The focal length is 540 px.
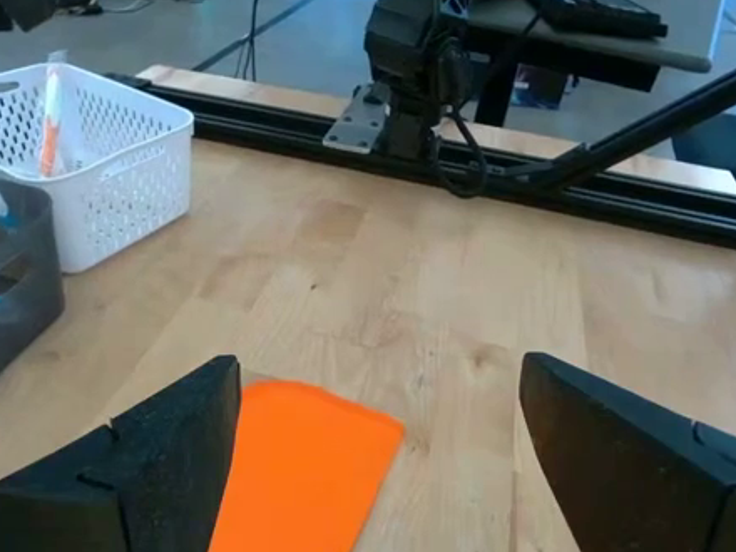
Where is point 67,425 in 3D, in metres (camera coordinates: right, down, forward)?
(-0.168, 0.084, 0.290)

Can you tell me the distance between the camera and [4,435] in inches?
11.04

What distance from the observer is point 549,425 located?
9.8 cm

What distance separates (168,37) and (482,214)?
3.409 metres

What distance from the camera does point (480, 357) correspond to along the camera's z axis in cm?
37.2

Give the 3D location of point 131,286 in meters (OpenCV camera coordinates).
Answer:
(-0.173, 0.008, 0.383)

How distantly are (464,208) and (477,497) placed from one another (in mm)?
294

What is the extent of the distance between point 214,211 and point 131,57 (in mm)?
3006

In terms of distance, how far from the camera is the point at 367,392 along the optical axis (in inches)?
13.24

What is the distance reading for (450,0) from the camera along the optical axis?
46.5cm

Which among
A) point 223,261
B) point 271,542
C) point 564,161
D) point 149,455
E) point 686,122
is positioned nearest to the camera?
point 149,455

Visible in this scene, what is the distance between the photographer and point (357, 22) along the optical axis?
12.698ft

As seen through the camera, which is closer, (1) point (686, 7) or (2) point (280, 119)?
(2) point (280, 119)

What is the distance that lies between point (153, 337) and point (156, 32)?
3.582 metres

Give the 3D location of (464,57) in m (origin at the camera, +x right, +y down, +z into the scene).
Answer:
(0.085, -0.196, 0.493)

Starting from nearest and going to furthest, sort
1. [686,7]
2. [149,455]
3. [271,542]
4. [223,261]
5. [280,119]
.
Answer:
[149,455]
[271,542]
[223,261]
[280,119]
[686,7]

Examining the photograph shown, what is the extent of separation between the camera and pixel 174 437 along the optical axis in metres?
0.071

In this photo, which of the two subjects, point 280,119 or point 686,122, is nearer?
point 686,122

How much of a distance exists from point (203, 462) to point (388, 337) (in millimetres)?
296

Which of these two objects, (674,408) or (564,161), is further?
(564,161)

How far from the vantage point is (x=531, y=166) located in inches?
20.89

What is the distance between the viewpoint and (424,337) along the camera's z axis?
0.380 metres

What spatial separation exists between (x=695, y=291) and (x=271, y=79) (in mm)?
2802
